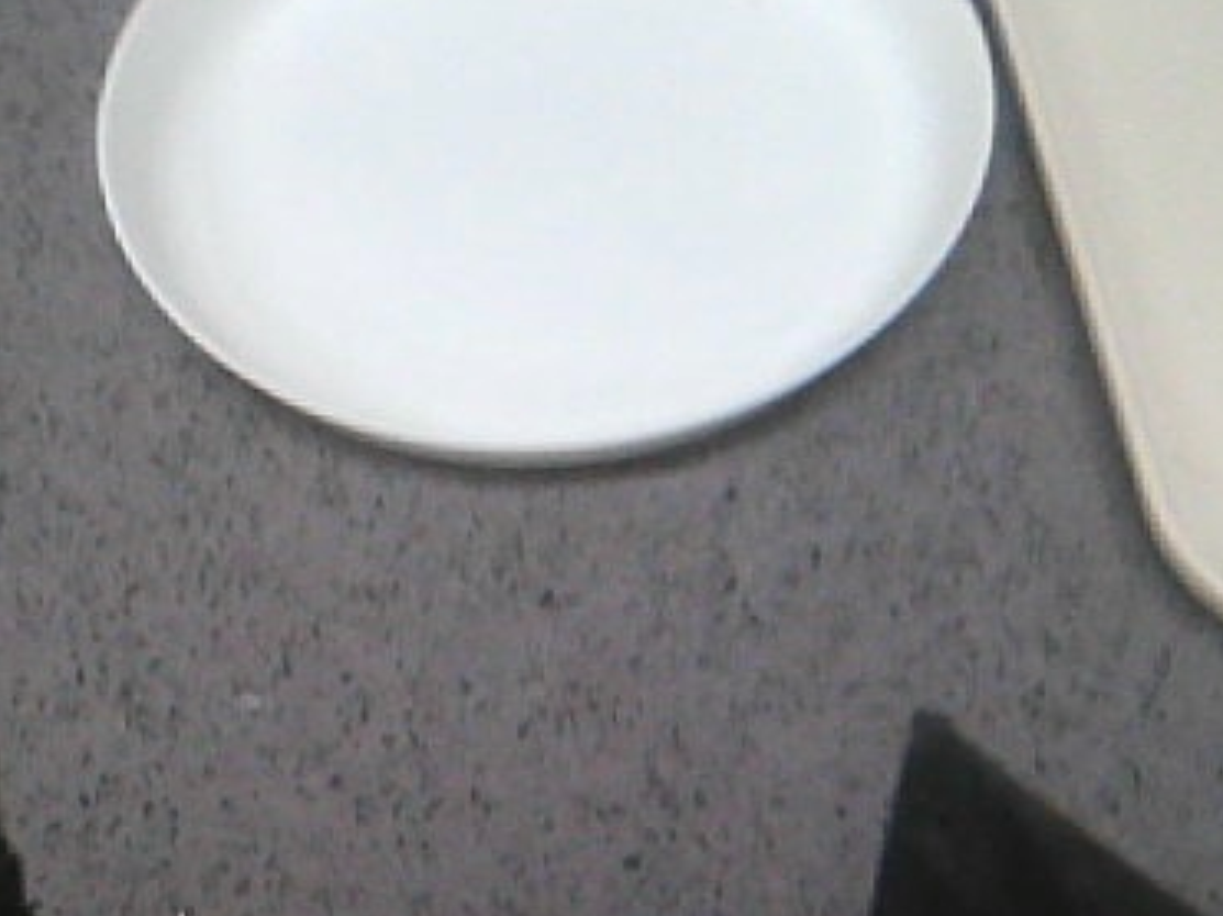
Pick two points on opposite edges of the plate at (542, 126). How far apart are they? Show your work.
Physical span ≈ 18.0 cm
Edges: (100, 131), (990, 131)
Span in the image = 990 - 100 = 890 px
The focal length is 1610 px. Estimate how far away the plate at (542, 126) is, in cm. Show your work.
Distance from the camera = focal length * physical span / span in the image = 1610 * 18.0 / 890 = 32.6 cm
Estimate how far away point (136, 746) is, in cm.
28.4
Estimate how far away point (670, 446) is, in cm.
30.8
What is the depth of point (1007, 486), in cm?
29.7
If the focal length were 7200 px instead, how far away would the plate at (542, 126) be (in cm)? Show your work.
Distance from the camera = focal length * physical span / span in the image = 7200 * 18.0 / 890 = 145.6 cm
